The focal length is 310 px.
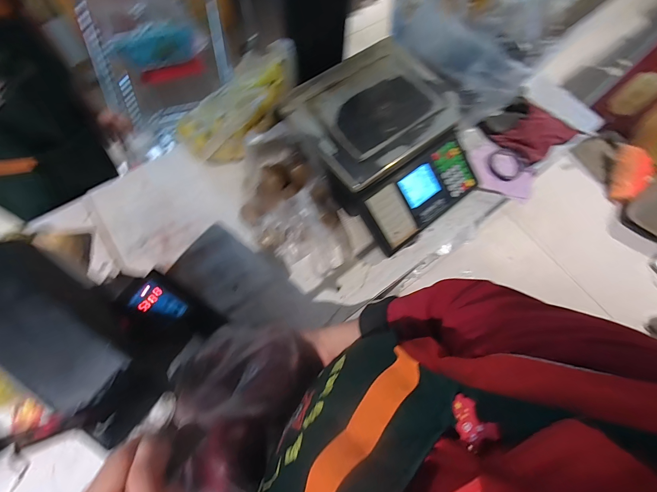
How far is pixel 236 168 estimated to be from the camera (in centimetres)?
73.5

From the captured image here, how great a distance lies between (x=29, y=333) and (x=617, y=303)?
2311mm

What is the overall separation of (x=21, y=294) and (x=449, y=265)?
4.709 ft

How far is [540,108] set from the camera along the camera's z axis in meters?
0.883

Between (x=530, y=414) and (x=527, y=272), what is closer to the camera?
(x=530, y=414)

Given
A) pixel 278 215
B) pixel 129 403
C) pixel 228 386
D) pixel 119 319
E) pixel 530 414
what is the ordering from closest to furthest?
pixel 530 414 → pixel 129 403 → pixel 119 319 → pixel 228 386 → pixel 278 215

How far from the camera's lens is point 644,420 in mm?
161

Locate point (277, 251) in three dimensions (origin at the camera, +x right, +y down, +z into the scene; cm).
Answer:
(-11.7, 1.2, 69.5)

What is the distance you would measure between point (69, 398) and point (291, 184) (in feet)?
1.786

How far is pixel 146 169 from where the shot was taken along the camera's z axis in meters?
0.737

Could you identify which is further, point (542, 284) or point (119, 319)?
point (542, 284)

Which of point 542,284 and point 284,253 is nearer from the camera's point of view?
point 284,253

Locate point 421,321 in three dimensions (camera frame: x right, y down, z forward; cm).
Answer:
(12.4, 10.1, 40.7)

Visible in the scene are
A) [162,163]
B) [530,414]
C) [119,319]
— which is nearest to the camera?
[530,414]

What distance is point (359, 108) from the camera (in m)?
0.677

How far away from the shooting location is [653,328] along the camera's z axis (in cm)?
136.4

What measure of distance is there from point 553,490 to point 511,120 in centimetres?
94.4

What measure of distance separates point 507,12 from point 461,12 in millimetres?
135

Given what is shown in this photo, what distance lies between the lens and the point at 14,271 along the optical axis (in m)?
0.313

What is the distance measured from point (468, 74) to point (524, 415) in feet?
2.693

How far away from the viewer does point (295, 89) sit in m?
0.670

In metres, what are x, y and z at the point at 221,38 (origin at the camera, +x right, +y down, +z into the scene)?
(-0.345, -0.669, 0.981)

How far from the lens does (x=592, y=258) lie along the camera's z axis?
1.681 meters
